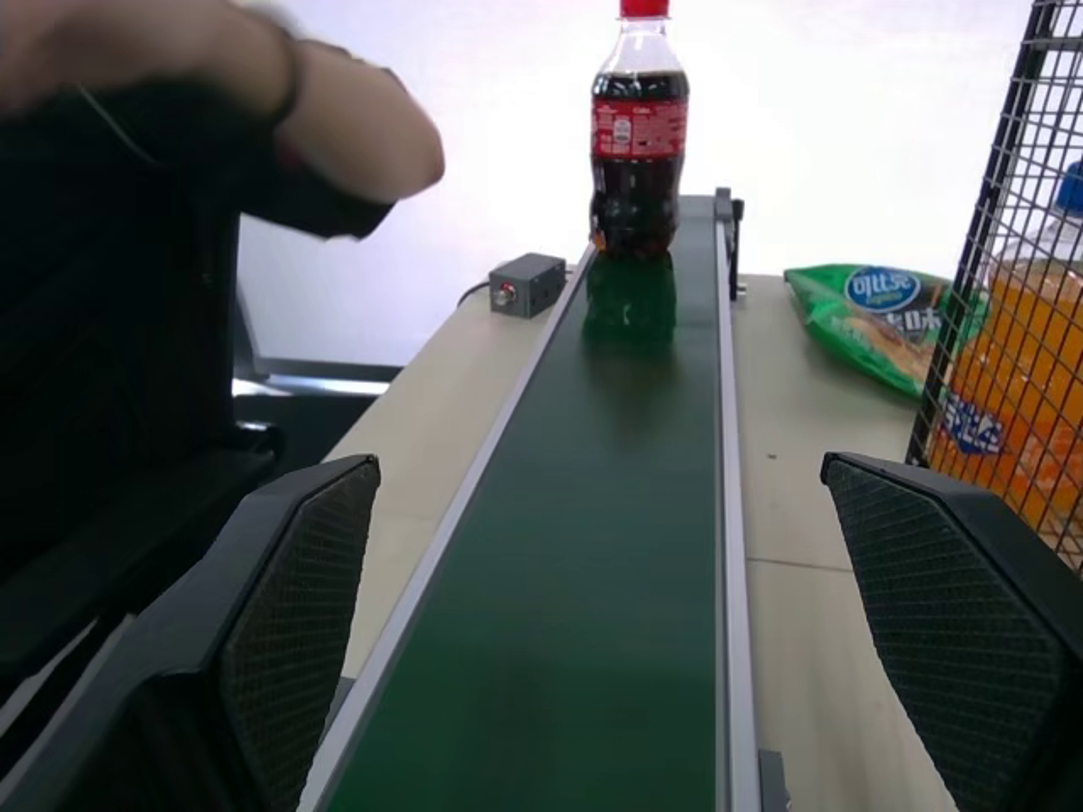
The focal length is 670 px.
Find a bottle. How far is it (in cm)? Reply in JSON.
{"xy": [640, 85], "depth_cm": 39.7}
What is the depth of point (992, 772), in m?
0.066
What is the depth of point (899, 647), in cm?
8.3
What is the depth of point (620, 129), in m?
0.409
